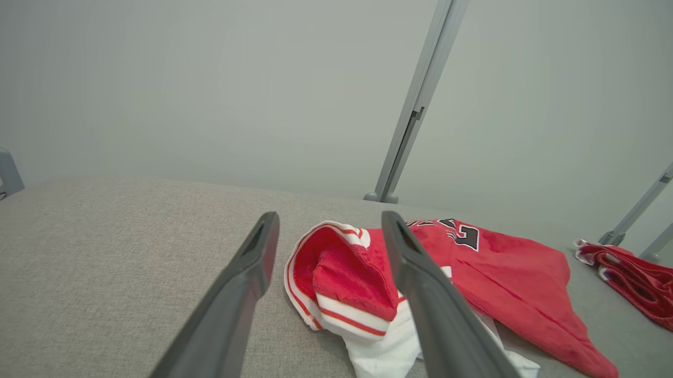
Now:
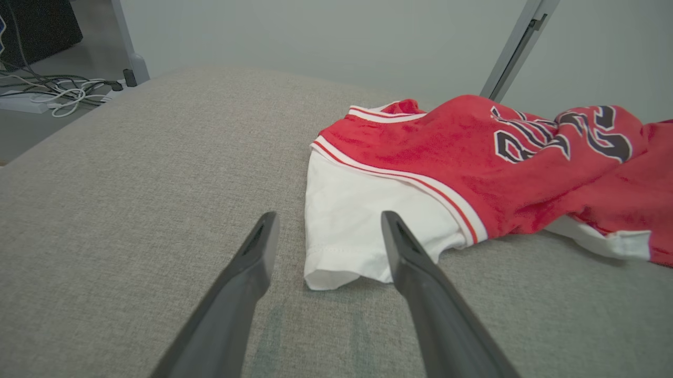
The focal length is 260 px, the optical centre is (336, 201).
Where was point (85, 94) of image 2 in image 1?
out of view
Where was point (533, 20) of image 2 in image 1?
[414, 111]
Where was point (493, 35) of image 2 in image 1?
[383, 125]
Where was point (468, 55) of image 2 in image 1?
[365, 142]
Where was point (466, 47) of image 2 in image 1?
[362, 135]
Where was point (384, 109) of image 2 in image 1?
hidden
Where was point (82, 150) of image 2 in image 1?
out of view
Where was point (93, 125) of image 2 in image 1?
out of view
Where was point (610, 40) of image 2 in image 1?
[478, 124]
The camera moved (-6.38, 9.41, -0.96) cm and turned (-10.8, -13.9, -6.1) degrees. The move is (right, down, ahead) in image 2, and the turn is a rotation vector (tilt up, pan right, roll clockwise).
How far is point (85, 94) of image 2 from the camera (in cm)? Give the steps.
Same point in image 1: out of view, so can't triangulate
Depth by eye ≈ 94.3 cm
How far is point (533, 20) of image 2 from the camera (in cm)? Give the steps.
Same point in image 1: (414, 111)
Lens distortion: too large to triangulate
Depth by eye ≈ 56.2 cm
